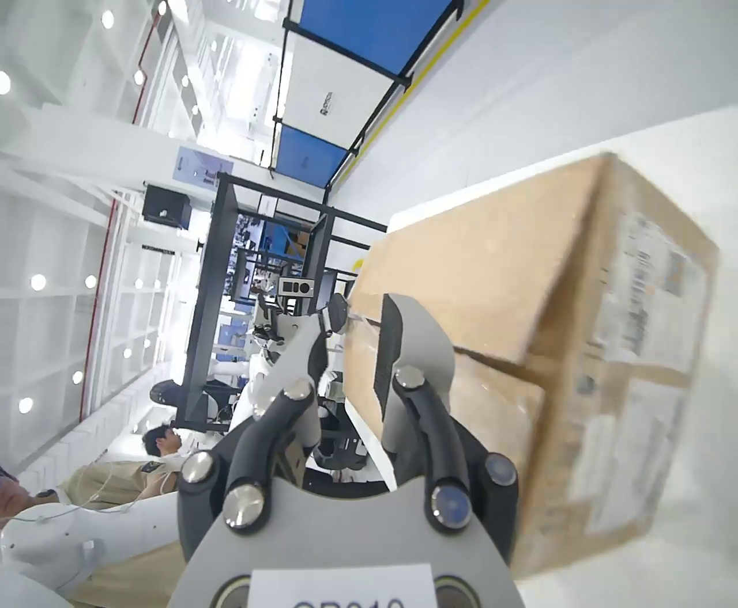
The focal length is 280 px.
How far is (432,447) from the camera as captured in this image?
67 millimetres

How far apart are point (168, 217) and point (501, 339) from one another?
3500mm

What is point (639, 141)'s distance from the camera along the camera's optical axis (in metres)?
0.254

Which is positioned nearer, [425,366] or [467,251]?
[425,366]

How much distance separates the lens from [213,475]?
0.065m

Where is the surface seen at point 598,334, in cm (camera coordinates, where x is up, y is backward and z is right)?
(-2.0, -14.2, 12.6)

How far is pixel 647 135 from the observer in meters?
0.248

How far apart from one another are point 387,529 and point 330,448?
148.0 cm

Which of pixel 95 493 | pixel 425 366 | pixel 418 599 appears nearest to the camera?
pixel 418 599

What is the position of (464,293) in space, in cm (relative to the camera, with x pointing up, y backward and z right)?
(0.2, -20.2, 7.5)

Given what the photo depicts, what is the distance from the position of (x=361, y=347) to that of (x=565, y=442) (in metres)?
0.269

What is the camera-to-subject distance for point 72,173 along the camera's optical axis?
2621 mm

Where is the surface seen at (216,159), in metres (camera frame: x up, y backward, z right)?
(1.477, -2.993, -1.556)

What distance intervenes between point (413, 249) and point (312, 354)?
0.733ft

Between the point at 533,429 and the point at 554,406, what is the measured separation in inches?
0.63

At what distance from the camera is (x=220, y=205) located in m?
0.788

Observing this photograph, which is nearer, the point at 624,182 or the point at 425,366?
the point at 425,366

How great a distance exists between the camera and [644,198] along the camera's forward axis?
14.7 cm

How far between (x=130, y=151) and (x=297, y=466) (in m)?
3.875

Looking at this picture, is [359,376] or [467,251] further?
[359,376]

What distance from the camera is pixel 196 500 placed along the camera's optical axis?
61mm

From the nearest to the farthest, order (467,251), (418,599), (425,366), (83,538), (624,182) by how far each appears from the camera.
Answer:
(418,599), (425,366), (624,182), (467,251), (83,538)

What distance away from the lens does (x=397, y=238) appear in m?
0.355
